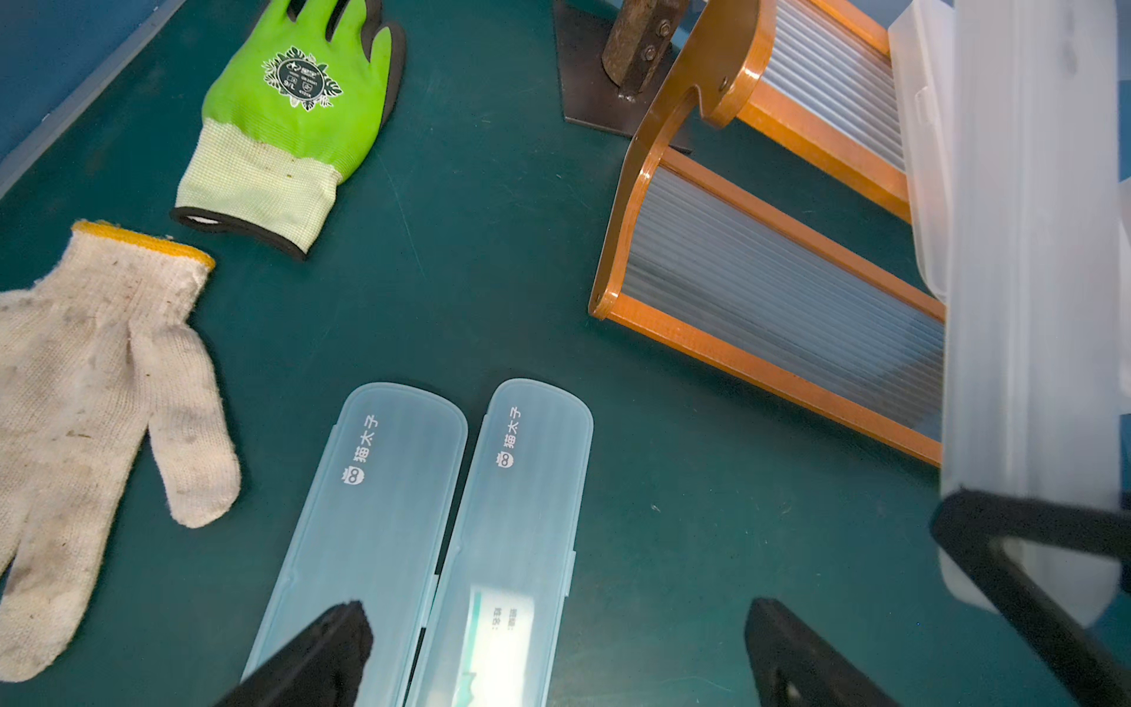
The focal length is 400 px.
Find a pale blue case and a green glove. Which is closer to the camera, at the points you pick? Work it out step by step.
Pale blue case: at (367, 538), depth ~ 21.3 cm
Green glove: at (300, 99), depth ~ 26.4 cm
Depths: 21.3 < 26.4
Closer: pale blue case
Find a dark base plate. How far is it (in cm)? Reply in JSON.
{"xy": [594, 106], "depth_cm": 36.9}
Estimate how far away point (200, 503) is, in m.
0.20
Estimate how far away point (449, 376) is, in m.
0.26
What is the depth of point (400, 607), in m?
0.21
